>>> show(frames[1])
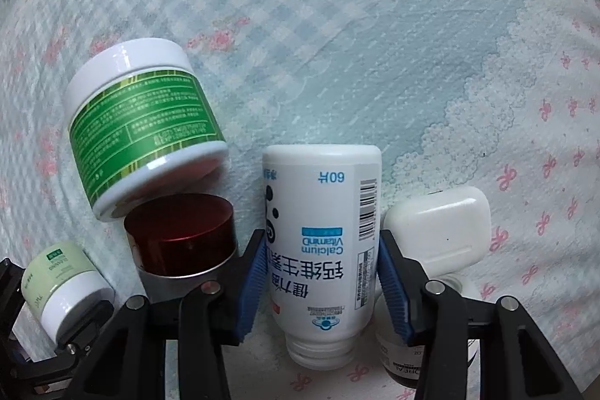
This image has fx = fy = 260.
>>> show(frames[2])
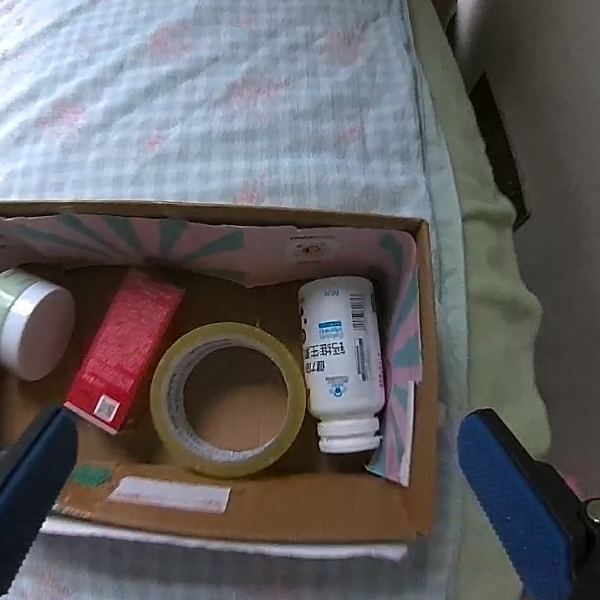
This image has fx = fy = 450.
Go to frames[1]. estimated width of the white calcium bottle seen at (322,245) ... 4 cm.
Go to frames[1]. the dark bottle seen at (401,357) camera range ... 9 cm.
